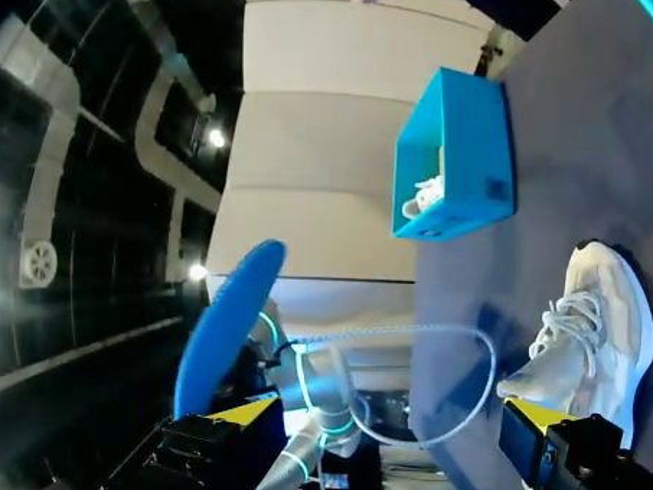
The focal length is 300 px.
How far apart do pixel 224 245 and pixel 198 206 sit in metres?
4.118

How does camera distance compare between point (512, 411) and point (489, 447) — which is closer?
point (512, 411)

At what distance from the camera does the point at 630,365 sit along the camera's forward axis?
0.510ft

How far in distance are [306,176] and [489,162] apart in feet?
5.948

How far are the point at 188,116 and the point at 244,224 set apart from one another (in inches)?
164.89

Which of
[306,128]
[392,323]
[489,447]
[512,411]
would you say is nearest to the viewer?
[512,411]

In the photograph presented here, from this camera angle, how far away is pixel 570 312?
0.225 metres

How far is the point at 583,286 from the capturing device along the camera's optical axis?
0.222 metres

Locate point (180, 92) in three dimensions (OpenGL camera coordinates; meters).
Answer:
(-2.752, 2.787, -4.554)

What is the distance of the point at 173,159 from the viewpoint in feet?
15.849

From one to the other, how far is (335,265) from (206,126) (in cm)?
486.5

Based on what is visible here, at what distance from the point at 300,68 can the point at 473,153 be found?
205.1 cm

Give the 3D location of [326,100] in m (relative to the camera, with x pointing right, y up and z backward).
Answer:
(-0.053, 1.174, -2.271)

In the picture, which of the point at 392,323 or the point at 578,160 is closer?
the point at 578,160

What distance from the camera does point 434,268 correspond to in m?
0.843

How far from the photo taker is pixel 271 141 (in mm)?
2239

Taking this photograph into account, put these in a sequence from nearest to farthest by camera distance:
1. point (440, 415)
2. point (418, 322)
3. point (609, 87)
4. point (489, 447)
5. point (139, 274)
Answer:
point (609, 87)
point (489, 447)
point (440, 415)
point (418, 322)
point (139, 274)

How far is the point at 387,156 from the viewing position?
220.3 centimetres

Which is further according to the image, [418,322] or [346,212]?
[346,212]

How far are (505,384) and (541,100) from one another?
1.501 ft

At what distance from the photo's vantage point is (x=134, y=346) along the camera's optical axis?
4041mm

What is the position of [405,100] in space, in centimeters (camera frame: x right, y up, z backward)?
(59.1, 123.6, -228.2)

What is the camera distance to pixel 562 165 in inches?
13.00
